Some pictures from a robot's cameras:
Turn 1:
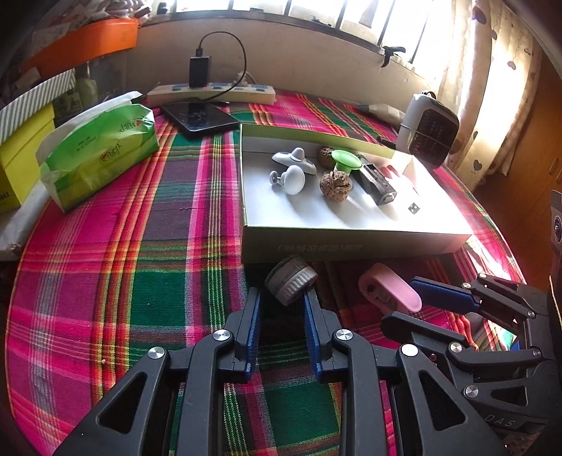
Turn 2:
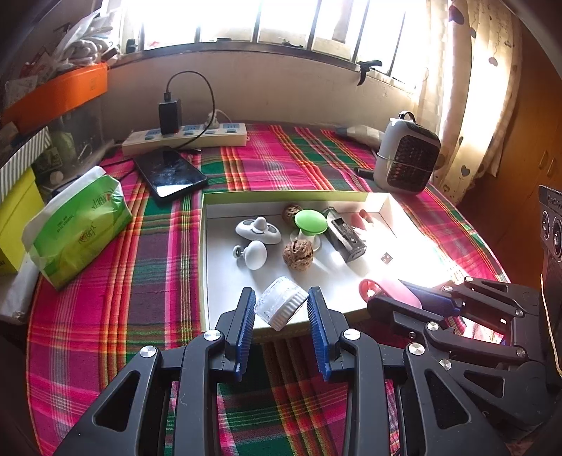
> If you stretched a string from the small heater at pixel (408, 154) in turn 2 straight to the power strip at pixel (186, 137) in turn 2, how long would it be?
about 39.0 cm
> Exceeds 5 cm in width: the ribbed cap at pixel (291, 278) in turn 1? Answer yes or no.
no
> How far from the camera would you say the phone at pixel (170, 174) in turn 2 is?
about 27.5 cm
